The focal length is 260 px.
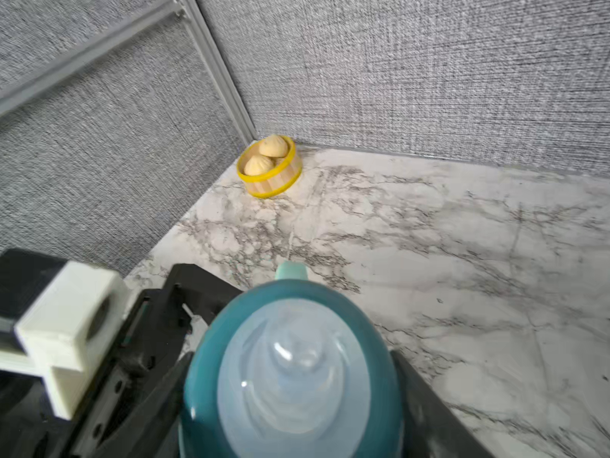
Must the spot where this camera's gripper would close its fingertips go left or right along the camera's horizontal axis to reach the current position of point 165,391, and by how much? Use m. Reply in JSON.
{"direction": "left", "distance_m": 0.037}

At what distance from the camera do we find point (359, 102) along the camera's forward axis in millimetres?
586

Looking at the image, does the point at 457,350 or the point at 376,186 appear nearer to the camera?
the point at 457,350

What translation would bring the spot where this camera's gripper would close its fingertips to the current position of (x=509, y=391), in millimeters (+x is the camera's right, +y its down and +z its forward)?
(235, 123, 209)

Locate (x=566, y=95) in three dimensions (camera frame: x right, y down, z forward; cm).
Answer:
(36.2, -17.2, 36.8)

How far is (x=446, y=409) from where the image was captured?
0.244 feet

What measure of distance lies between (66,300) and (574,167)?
0.616 metres

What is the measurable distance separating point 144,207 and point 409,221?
68.2cm

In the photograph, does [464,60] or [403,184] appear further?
[403,184]

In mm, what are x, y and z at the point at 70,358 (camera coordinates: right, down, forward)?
(-88, 45, 93)

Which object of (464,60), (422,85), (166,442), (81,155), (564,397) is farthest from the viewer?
(81,155)

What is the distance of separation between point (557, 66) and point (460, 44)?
12.7 cm

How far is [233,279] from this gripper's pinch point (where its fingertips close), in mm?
462

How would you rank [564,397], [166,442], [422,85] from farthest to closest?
[422,85] > [564,397] > [166,442]

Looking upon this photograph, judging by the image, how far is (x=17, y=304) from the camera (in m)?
0.089

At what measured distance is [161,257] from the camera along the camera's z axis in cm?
65.1

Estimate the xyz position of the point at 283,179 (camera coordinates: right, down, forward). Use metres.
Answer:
(-0.055, -0.116, 0.632)

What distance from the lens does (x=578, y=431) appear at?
274 mm

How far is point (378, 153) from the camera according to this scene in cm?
63.3

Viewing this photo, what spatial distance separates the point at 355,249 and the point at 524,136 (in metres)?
0.320

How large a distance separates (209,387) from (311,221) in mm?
496

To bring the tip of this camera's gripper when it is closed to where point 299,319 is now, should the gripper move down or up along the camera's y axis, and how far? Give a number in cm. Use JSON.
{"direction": "up", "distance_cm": 2.3}

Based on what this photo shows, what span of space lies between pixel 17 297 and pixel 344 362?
0.392ft

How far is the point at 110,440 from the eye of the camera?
0.059m

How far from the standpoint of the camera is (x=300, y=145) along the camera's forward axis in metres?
0.755

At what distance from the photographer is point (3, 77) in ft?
1.460

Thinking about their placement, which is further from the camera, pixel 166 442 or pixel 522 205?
pixel 522 205
